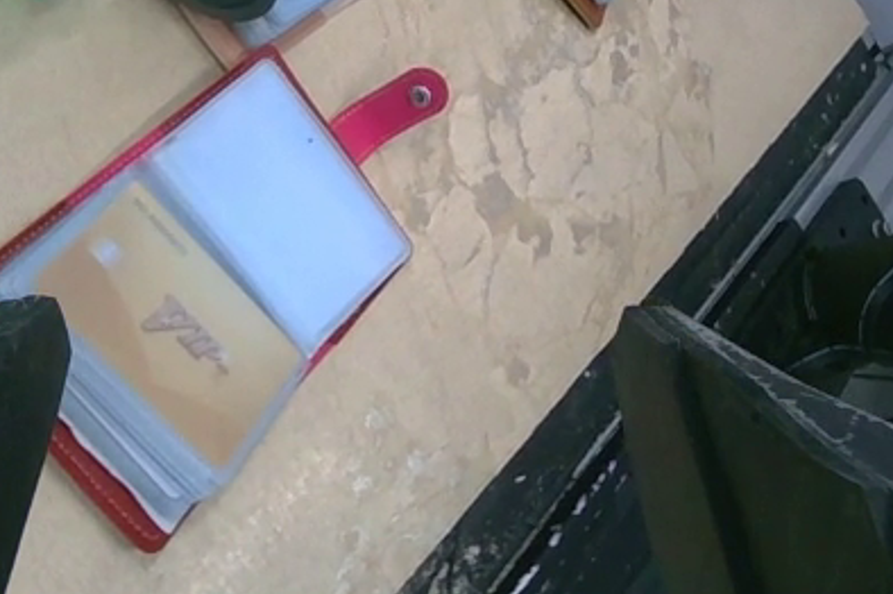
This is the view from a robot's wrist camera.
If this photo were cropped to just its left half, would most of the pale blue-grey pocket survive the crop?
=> yes
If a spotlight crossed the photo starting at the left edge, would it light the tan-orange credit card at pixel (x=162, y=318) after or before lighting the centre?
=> before
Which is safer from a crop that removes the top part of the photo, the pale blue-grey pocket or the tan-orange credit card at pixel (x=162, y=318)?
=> the tan-orange credit card
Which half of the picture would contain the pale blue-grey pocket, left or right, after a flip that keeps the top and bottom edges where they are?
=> right
